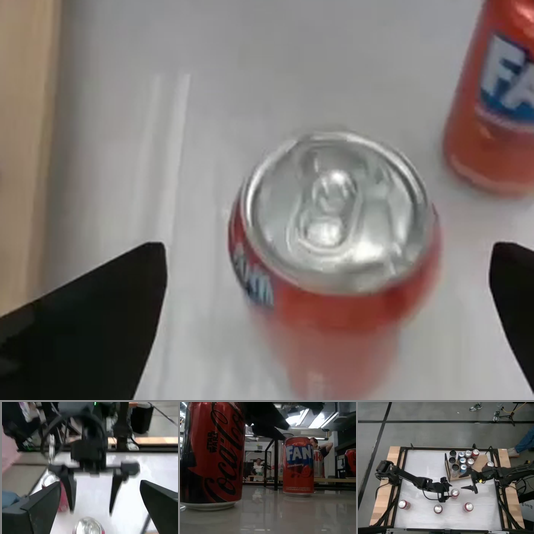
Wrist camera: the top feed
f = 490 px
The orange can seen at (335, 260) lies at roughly 12.7 cm from the camera.
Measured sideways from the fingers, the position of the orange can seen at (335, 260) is 0.5 cm right.
